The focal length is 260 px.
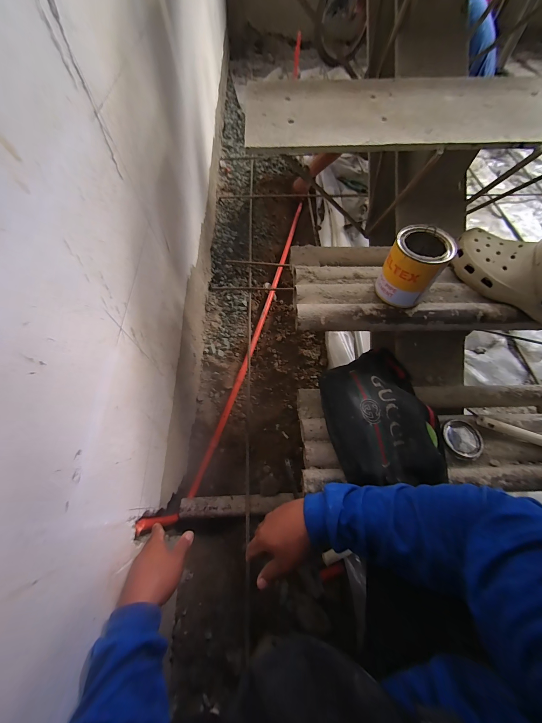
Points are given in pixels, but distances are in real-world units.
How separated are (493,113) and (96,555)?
3.053 feet

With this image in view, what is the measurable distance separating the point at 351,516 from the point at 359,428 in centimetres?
13.8

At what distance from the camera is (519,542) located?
235mm

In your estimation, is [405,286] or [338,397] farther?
[338,397]

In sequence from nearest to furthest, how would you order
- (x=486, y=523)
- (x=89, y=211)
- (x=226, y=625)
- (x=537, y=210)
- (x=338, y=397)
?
(x=486, y=523)
(x=89, y=211)
(x=338, y=397)
(x=226, y=625)
(x=537, y=210)

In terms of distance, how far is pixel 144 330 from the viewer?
50.4cm

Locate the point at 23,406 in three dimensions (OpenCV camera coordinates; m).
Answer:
(-0.237, 0.043, 0.251)

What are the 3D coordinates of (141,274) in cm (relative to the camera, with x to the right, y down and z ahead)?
(-24.6, -16.6, 49.8)

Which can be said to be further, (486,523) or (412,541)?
(412,541)

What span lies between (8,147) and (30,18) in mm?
162

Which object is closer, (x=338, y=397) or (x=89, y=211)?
(x=89, y=211)

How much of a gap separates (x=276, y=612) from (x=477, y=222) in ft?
5.376

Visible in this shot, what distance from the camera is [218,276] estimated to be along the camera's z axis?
3.656 ft

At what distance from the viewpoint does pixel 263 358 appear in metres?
0.958

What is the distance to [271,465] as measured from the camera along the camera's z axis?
0.686 metres

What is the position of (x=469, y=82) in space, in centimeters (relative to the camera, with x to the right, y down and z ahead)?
(40.4, -56.8, 53.3)

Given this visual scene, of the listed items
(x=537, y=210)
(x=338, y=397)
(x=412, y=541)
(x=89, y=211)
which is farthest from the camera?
(x=537, y=210)

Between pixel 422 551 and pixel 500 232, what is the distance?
56.87 inches

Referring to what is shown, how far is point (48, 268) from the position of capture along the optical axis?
28.9 cm

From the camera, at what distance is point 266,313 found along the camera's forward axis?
40.63 inches

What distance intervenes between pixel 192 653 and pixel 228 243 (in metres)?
1.338

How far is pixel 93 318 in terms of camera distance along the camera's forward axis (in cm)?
36.2

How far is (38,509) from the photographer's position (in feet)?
0.856
